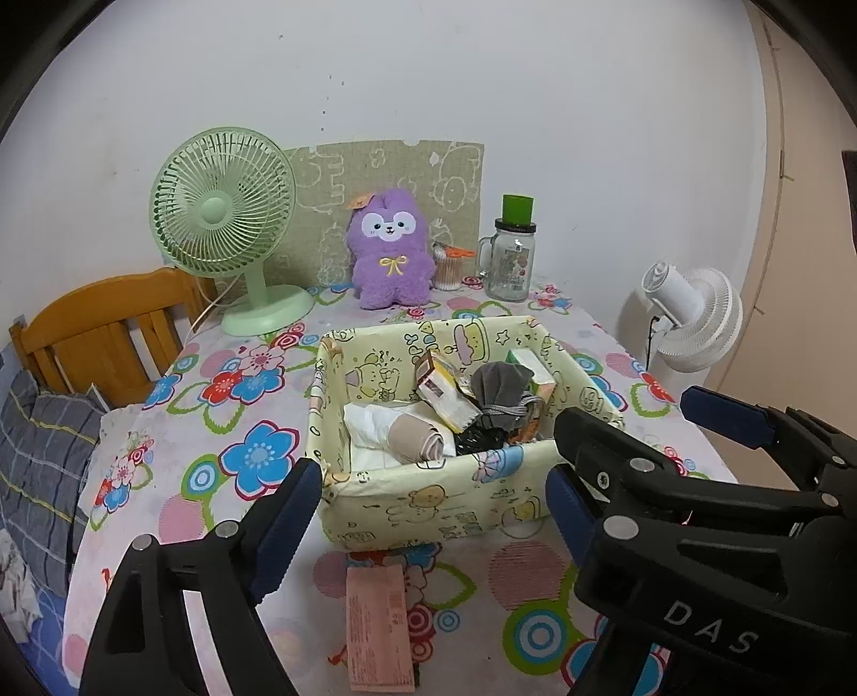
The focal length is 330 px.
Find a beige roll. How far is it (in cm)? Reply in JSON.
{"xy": [415, 436], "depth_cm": 22.4}
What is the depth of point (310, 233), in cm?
56.4
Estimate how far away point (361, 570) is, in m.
0.197
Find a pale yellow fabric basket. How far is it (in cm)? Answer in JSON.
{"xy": [429, 500], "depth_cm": 17.0}
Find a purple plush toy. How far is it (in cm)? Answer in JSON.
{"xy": [391, 251], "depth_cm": 50.0}
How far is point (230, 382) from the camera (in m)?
0.370
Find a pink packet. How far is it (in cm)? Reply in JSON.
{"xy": [378, 624], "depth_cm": 16.1}
